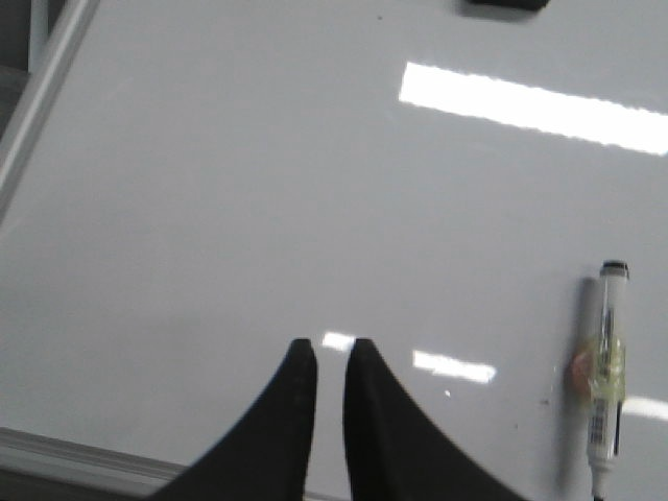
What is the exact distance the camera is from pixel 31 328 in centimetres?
28.5

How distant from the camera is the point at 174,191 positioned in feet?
1.004

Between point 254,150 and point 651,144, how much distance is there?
10.09 inches

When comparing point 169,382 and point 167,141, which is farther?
point 167,141

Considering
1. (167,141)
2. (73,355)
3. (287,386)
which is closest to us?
(287,386)

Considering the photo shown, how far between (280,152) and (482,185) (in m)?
0.128

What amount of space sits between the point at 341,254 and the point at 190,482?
0.245 metres

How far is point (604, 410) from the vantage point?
279mm

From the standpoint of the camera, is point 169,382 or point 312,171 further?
point 312,171

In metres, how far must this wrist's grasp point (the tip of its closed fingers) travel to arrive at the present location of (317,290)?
0.187

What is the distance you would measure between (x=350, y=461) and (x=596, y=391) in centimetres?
23.0

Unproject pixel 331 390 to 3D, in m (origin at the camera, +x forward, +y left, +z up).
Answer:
(0.293, 0.002, -0.092)

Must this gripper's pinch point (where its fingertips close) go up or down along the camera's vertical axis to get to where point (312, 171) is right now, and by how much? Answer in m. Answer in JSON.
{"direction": "up", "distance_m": 0.069}

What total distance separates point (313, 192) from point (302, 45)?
9.9 cm

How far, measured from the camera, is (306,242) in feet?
1.008

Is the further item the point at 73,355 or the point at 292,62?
the point at 292,62

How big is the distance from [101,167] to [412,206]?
7.36 inches

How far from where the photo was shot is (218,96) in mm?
320

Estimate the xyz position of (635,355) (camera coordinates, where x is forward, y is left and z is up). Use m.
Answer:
(0.315, -0.182, -0.076)

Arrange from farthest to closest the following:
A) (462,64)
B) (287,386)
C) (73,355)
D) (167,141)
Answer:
(462,64), (167,141), (73,355), (287,386)

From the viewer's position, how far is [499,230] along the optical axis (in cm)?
31.9

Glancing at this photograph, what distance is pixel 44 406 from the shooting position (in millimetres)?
279

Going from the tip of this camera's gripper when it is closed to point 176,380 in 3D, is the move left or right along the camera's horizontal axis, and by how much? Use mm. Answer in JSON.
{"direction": "left", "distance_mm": 87}

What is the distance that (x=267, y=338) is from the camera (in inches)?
11.62

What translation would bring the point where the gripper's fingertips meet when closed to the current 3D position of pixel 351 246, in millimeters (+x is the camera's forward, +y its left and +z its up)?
(193, -10, 23)

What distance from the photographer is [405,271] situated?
309mm

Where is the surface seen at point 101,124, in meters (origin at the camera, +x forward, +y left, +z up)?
(0.309, 0.139, 0.063)
